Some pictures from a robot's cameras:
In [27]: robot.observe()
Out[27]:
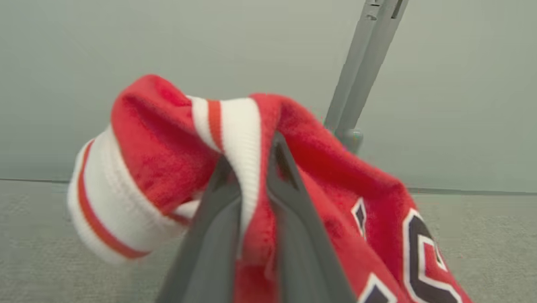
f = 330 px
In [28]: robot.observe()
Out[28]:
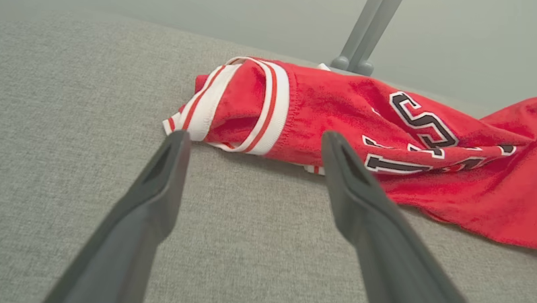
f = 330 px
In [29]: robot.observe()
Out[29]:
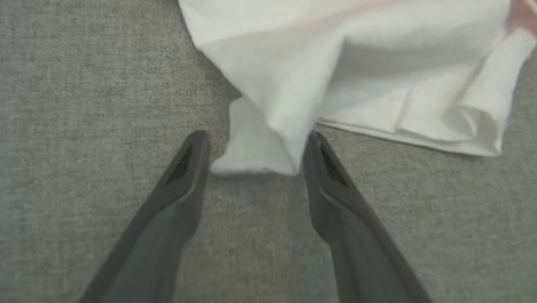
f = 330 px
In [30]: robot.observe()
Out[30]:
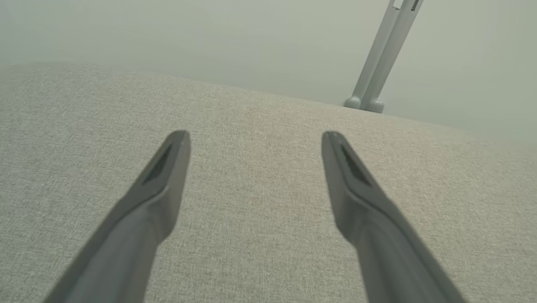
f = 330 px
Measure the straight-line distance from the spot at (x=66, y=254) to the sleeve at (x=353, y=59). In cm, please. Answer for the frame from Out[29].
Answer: The straight-line distance between the spot at (x=66, y=254) and the sleeve at (x=353, y=59) is 10.0 cm.
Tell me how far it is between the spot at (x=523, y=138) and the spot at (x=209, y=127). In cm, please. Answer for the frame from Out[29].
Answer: Between the spot at (x=523, y=138) and the spot at (x=209, y=127), the distance is 11.7 cm.
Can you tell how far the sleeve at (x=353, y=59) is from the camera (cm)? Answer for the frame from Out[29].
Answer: The distance from the camera to the sleeve at (x=353, y=59) is 10.6 cm.
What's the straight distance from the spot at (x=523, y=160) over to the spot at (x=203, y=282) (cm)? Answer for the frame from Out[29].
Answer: The actual distance between the spot at (x=523, y=160) and the spot at (x=203, y=282) is close to 12.0 cm.
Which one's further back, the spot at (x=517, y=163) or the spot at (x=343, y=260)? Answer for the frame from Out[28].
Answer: Of the spot at (x=517, y=163) and the spot at (x=343, y=260), the one sitting further away is the spot at (x=517, y=163).
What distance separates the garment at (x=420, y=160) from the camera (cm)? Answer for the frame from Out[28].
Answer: As far as I can tell, the garment at (x=420, y=160) is 24.2 cm from the camera.
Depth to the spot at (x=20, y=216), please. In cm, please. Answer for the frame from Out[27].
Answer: The camera depth at the spot at (x=20, y=216) is 24.5 cm.
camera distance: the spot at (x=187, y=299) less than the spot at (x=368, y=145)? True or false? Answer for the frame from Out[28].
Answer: True
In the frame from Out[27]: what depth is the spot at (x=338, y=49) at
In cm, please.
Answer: Relative to the camera, the spot at (x=338, y=49) sits at a depth of 44.8 cm.
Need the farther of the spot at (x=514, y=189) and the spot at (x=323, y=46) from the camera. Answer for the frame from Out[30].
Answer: Of the spot at (x=514, y=189) and the spot at (x=323, y=46), the one farther from the camera is the spot at (x=323, y=46).
